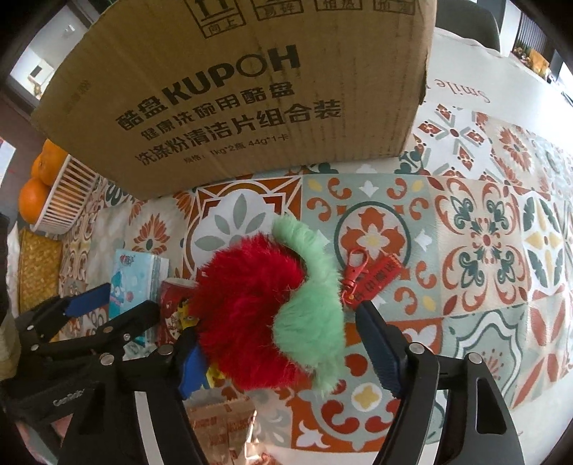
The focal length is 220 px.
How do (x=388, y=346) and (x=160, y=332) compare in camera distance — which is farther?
(x=160, y=332)

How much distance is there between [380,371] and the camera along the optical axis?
0.08 m

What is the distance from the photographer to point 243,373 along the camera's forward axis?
0.08 meters

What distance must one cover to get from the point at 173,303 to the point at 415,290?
0.16m

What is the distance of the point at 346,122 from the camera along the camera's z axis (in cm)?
10.5

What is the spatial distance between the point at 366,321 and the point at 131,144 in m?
0.17

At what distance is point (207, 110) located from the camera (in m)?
0.09

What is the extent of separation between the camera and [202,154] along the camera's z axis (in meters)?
0.13

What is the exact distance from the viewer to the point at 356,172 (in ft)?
0.48

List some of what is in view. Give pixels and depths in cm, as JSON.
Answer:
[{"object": "green leaf", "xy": [311, 322], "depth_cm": 7.0}]

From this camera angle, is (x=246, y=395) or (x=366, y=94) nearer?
(x=366, y=94)

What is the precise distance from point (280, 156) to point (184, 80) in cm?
8.0

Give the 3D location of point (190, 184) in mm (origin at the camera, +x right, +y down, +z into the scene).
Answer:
(-81, -50, 162)

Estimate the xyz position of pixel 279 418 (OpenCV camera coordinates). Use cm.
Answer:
(-0.7, 11.6, 11.5)

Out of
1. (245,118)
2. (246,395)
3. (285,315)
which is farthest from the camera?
(246,395)

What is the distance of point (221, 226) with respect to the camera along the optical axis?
0.16 m

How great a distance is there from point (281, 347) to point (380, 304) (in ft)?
0.25

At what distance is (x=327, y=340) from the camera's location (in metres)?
0.07
